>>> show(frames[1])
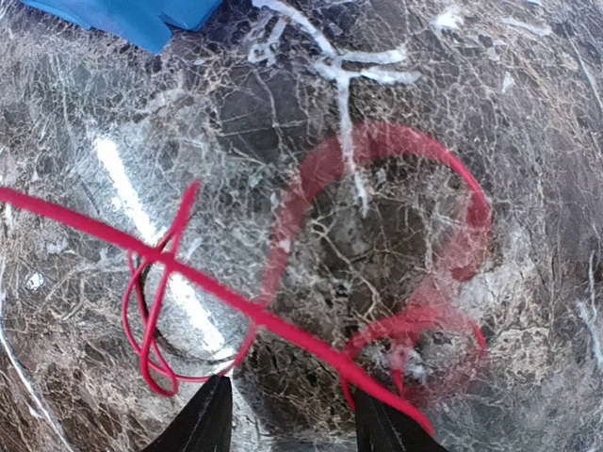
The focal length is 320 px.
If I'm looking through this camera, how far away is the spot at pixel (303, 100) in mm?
99 millimeters

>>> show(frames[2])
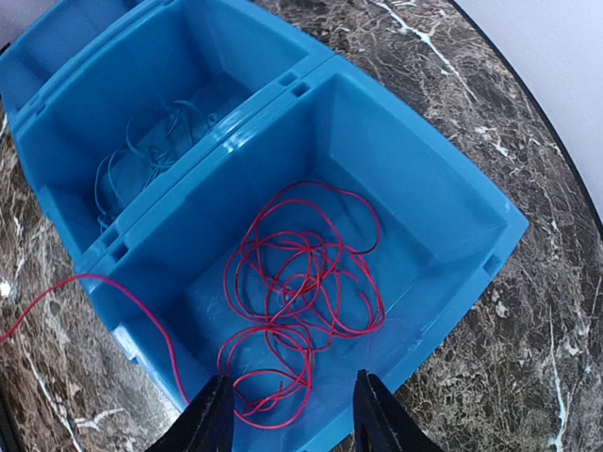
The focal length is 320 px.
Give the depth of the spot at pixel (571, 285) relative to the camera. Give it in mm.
237 millimeters

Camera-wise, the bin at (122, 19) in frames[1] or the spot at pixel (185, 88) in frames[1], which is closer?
the bin at (122, 19) in frames[1]

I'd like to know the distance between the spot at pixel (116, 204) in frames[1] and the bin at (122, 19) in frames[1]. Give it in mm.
69 millimeters

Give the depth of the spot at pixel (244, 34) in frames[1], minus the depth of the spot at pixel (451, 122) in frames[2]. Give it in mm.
-183 millimeters

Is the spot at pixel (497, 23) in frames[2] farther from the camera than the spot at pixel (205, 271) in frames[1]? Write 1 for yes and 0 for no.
1

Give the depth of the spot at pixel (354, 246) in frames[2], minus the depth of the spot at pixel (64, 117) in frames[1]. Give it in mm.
143 millimeters

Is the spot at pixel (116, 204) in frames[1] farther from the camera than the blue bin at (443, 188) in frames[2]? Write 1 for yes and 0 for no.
0

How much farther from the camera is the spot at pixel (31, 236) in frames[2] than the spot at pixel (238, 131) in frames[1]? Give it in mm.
181 millimeters

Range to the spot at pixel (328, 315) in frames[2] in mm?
246 millimeters

